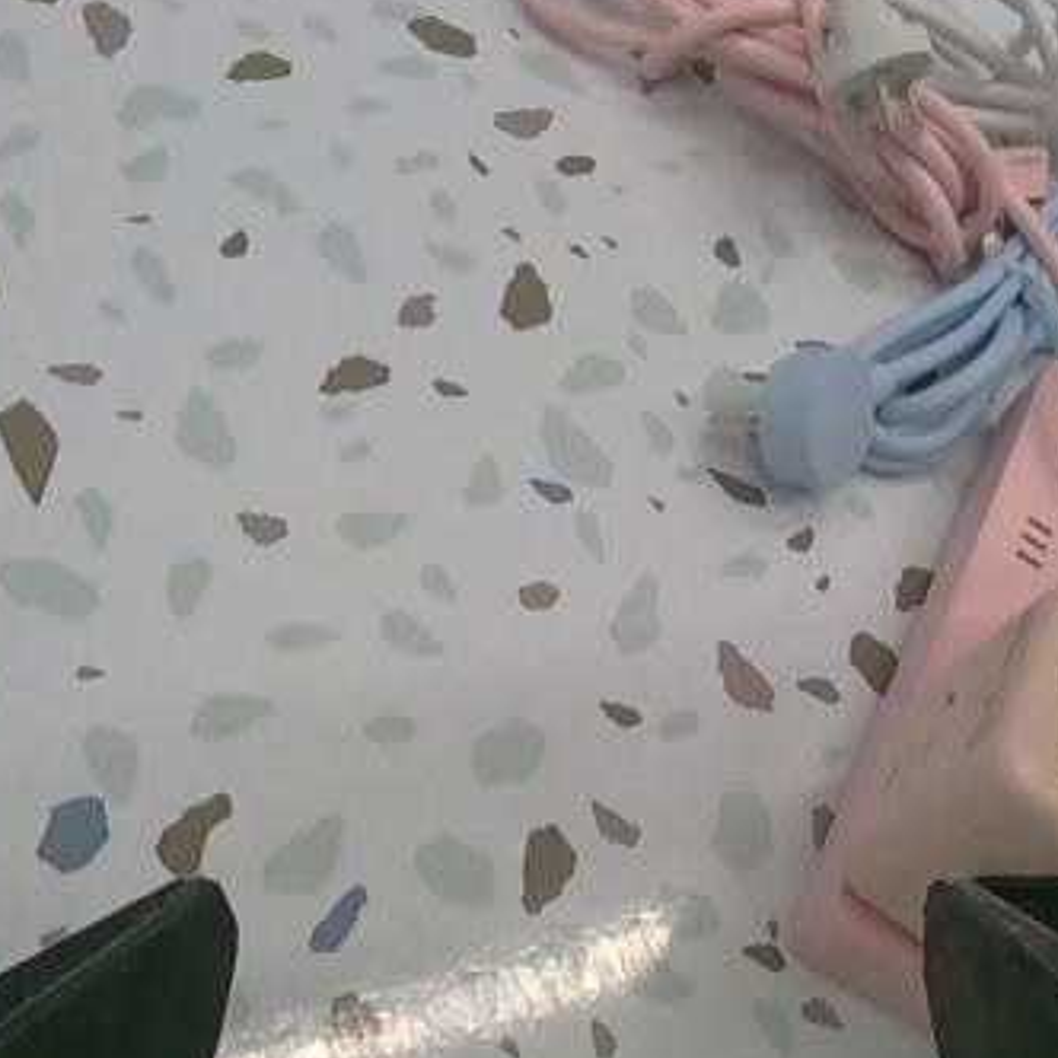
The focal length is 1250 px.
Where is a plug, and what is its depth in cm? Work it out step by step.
Location: (881, 55)
Opposite edges: (823, 48), (933, 61)
Apparent size = √((933 − 823)² + (61 − 48)²) = 111 px
Actual size ≈ 3.1 cm
Depth = focal length × actual size ÷ apparent size = 1250 × 3.1 ÷ 111 = 34.9 cm
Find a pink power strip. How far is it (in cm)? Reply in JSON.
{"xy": [1027, 533], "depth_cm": 32.8}
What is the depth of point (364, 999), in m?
0.247
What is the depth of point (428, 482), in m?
0.305
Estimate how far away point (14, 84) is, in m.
0.313
